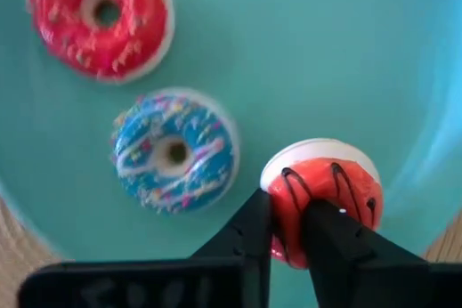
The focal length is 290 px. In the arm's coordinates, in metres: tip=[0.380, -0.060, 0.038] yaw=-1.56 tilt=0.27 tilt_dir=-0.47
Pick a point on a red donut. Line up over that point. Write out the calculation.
Red donut: at (326, 189)
Spot straight below the gripper: (290, 202)
Error right in the picture ~ 0.009 m
Error up in the picture ~ 0.009 m
Picture right, in the arm's axes = (cos(yaw), sin(yaw)) = (cos(-1.56), sin(-1.56)) = (0.011, -1.000)
Picture up, in the arm's axes = (-sin(yaw), cos(yaw)) = (1.000, 0.011)
Move = error right * picture right + error up * picture up = 0.009 * (0.011, -1.000) + 0.009 * (1.000, 0.011) = (0.009, -0.009) m
Goal = tip + move = (0.380, -0.060) + (0.009, -0.009) = (0.389, -0.069) m
Length of the move = sqrt(0.009**2 + (-0.009)**2) = 0.013 m
Already lined up (within 0.02 m)? 0.013 < 0.02, so yes
